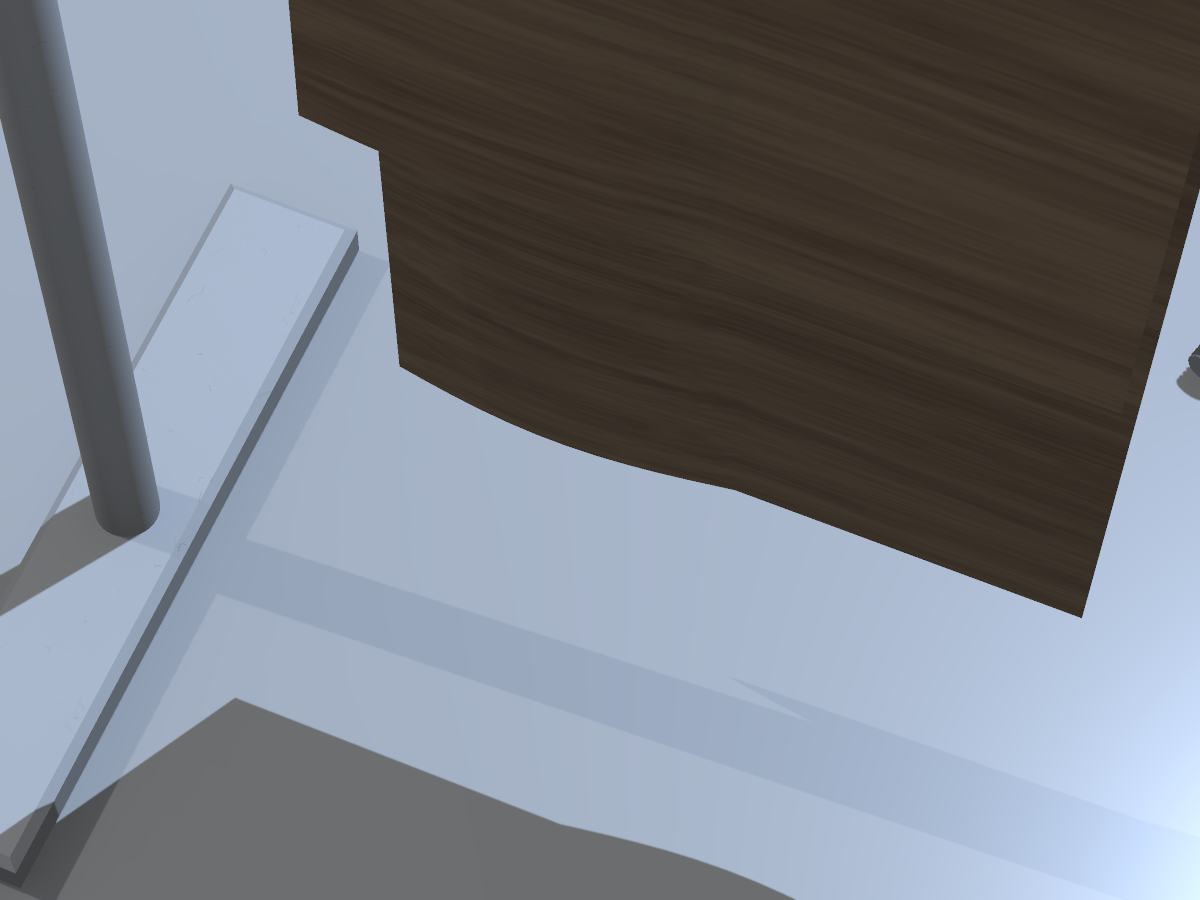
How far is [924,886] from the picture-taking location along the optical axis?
2.483ft

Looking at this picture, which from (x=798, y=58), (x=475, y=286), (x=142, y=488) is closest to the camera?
(x=798, y=58)

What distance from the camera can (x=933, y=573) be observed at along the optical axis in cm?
78.9

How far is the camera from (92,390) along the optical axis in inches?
28.47

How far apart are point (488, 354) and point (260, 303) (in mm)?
132

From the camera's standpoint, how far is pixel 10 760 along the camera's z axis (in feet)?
2.476

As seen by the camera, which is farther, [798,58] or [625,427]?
[625,427]

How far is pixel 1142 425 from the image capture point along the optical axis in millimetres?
806

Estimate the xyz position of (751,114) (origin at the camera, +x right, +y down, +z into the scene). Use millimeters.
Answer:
(21, -47, 539)

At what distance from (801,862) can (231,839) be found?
0.114m

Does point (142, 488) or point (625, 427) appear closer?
point (625, 427)

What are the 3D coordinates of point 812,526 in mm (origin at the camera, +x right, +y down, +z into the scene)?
(44, 16, 794)

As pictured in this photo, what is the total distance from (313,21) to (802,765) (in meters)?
0.255

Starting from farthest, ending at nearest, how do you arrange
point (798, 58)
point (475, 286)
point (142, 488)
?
1. point (142, 488)
2. point (475, 286)
3. point (798, 58)

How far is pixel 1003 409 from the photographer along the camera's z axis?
0.630 meters

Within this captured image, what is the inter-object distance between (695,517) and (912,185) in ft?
0.865

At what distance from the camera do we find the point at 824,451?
0.670m

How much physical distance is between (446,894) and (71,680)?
87 mm

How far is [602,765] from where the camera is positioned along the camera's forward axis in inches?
30.25

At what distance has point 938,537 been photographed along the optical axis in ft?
2.234

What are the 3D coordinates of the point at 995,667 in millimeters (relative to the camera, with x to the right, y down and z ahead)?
(81, 45, 779)

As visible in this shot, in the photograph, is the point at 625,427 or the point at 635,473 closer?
the point at 625,427

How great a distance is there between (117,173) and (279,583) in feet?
0.351
